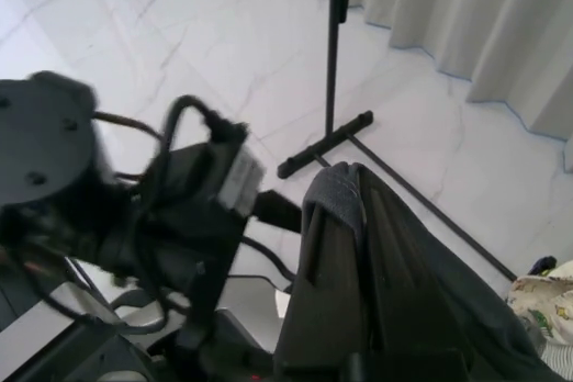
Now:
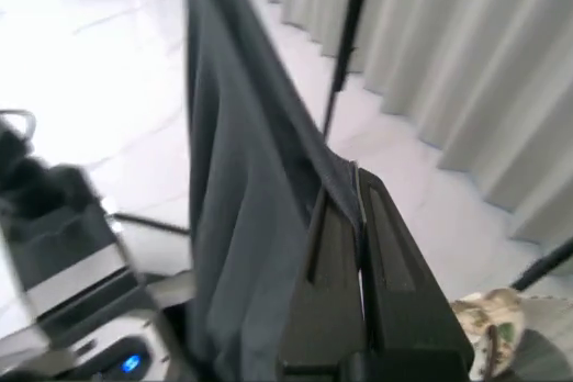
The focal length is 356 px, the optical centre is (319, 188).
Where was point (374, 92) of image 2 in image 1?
[379, 25]
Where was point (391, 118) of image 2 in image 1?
[403, 52]
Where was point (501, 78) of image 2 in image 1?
out of view
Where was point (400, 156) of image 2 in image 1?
[422, 95]
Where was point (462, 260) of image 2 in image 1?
[516, 206]
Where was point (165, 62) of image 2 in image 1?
[133, 32]
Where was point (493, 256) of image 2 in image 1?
[551, 195]
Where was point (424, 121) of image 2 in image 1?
[445, 48]
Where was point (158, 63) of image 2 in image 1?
[126, 35]
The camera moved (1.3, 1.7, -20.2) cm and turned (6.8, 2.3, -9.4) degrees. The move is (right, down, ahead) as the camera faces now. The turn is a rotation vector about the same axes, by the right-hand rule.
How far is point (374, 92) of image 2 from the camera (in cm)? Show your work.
In image 1: (379, 25)
Lens distortion: small
Without the rotation = (379, 25) rotated by (-6.8, -2.3, 9.4) degrees = (383, 84)
Disparity in x = 383 - 374 = 9 px, too small to triangulate
Depth ≈ 188.1 cm
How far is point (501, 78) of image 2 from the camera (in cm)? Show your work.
In image 1: out of view, so can't triangulate
Depth ≈ 126.0 cm
